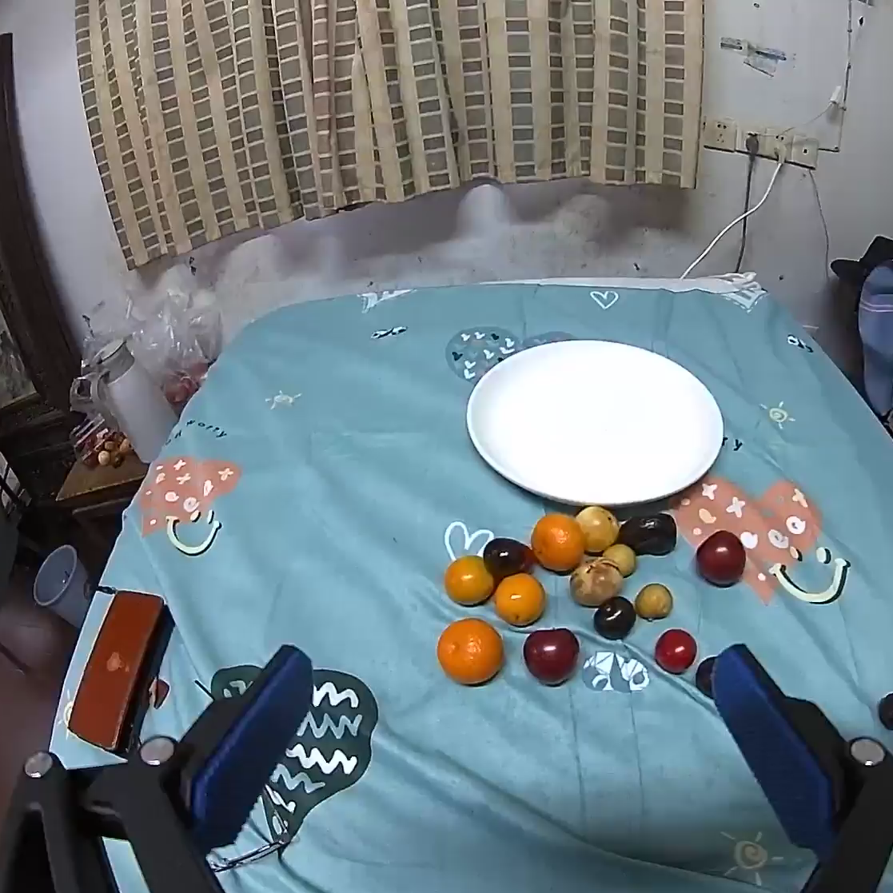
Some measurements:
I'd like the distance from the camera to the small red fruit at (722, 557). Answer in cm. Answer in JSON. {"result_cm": 36.1}
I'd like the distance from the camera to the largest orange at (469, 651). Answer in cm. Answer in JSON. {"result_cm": 32.3}
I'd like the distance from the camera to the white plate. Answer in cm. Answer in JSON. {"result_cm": 51.0}
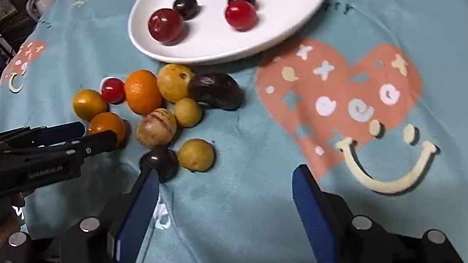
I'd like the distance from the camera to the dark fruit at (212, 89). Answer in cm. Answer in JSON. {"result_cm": 22.3}
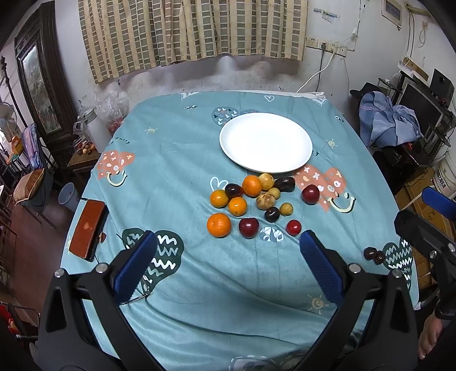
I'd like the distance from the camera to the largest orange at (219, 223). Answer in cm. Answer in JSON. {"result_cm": 31.5}
